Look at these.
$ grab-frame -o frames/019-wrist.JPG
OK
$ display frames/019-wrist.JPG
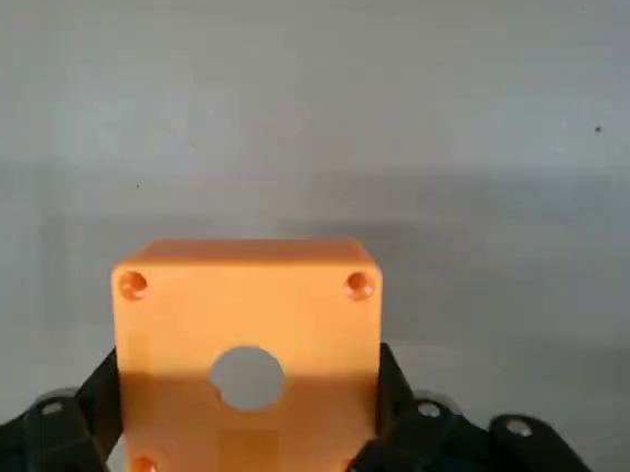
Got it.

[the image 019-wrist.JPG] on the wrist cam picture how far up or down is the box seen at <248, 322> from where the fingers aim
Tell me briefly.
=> It's 2.4 centimetres up.
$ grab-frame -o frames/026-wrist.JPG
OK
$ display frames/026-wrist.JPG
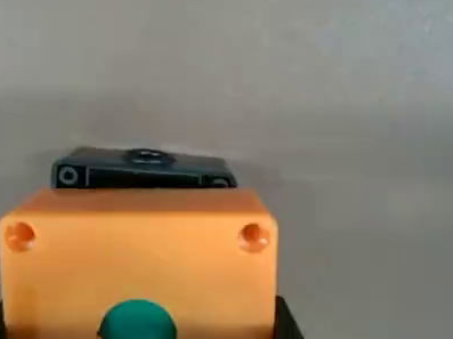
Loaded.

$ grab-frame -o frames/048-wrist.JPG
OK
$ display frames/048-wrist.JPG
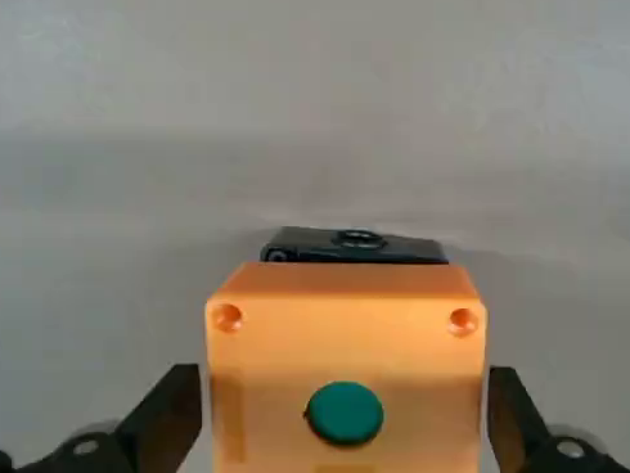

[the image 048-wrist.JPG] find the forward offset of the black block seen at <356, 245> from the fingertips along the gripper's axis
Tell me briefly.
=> Close to 3.8 centimetres.
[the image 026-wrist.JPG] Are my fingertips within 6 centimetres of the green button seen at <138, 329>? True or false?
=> true
